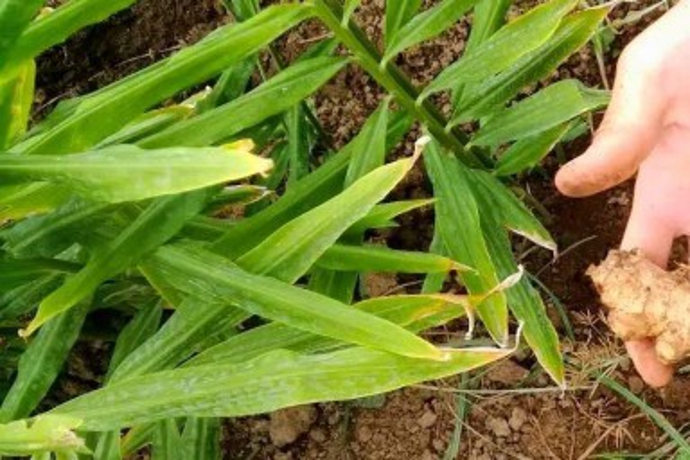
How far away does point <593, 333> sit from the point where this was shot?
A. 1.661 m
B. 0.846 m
B

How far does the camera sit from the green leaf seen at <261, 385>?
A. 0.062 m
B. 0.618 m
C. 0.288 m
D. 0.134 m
B

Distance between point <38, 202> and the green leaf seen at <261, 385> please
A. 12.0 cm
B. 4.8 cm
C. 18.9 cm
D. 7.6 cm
A

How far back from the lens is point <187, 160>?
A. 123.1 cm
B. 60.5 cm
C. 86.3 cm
B

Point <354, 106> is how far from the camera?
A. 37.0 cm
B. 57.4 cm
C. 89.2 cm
C

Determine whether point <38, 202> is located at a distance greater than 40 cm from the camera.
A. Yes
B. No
A

